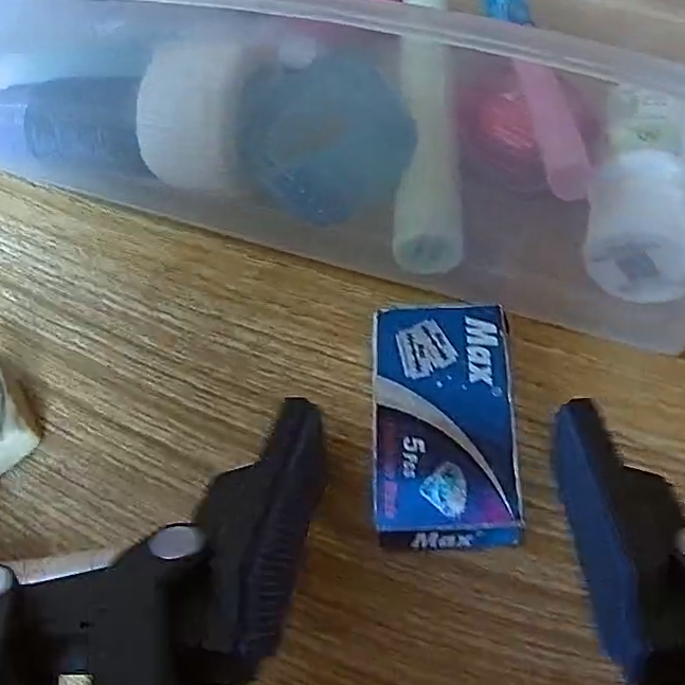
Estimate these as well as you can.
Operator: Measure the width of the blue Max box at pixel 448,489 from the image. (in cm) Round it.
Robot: 3 centimeters
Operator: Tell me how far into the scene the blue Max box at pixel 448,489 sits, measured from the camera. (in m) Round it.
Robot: 0.11 meters
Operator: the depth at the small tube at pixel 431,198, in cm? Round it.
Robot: 12 centimeters
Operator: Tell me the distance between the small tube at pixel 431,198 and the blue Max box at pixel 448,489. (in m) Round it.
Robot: 0.05 meters
